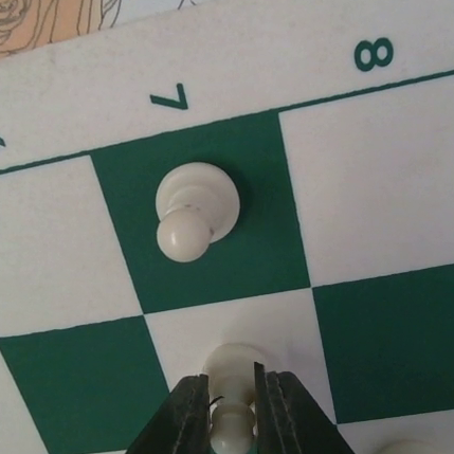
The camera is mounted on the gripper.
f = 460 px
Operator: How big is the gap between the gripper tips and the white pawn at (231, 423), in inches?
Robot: ~0.4 inches
